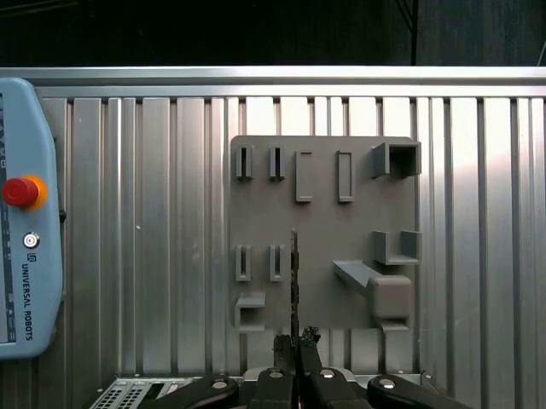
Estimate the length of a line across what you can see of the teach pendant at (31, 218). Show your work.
Physical size ≈ 28.5 cm
Edges: (31, 84), (31, 357)
Size in pixels = 357 - 84 = 273 px
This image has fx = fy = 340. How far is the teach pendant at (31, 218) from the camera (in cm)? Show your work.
Depth = focal length * physical size / size in pixels = 340 * 28.5 / 273 = 35.5 cm
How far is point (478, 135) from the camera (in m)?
0.390
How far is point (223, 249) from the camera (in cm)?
38.3
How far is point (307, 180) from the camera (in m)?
0.371
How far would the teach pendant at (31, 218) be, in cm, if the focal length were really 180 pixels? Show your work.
Depth = focal length * physical size / size in pixels = 180 * 28.5 / 273 = 18.8 cm
